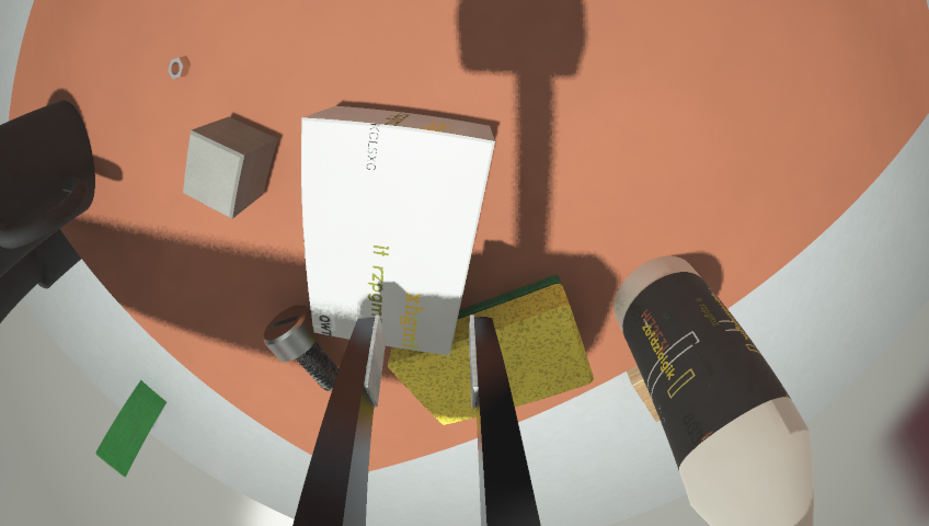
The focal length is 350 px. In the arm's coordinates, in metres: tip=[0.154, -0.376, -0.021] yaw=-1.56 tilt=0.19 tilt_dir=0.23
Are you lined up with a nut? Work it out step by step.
Nut: pixel (174, 67)
Spot straight below the gripper: (430, 298)
Gap right in the image ~ -0.123 m
Gap up in the image ~ 0.103 m
Image right, in the arm's axes = (cos(yaw), sin(yaw)) = (cos(-1.56), sin(-1.56)) = (0.011, -1.000)
Image up, in the arm's axes = (-sin(yaw), cos(yaw)) = (1.000, 0.011)
Move = gap right * image right + gap up * image up = -0.123 * (0.011, -1.000) + 0.103 * (1.000, 0.011) = (0.102, 0.124) m
New position = tip + move = (0.154, -0.376) + (0.102, 0.124) = (0.256, -0.252) m
Distance to move = sqrt(0.102**2 + 0.124**2) = 0.161 m
Lined up (within 0.02 m)? 0.161 >= 0.02, so no
